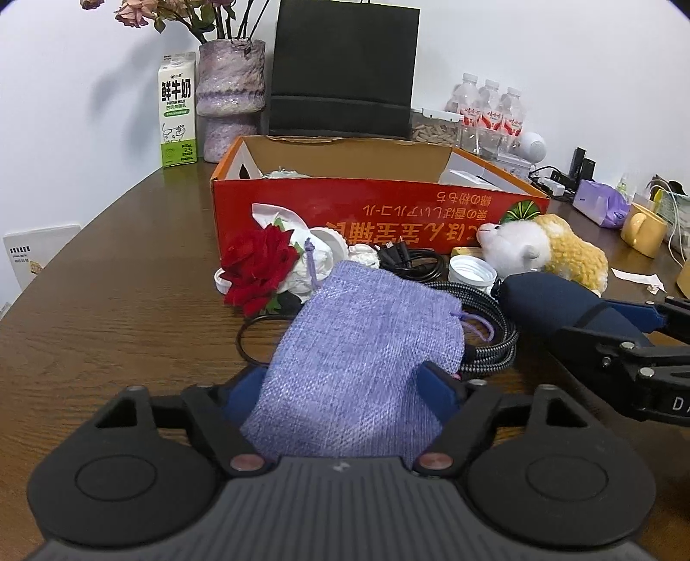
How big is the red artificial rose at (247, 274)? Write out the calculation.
True size ~ 6.0 cm
Endpoints: (228, 303), (279, 228)
Size in pixels = sqrt((279 - 228)**2 + (303 - 228)**2) = 91 px
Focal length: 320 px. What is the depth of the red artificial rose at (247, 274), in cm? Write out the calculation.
Depth = focal length * true size / size in pixels = 320 * 6.0 / 91 = 21.1 cm
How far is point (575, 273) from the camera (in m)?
0.24
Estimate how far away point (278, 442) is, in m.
0.12
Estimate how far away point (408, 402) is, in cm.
13.9
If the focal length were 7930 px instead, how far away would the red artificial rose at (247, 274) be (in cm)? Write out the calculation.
Depth = focal length * true size / size in pixels = 7930 * 6.0 / 91 = 522.9 cm
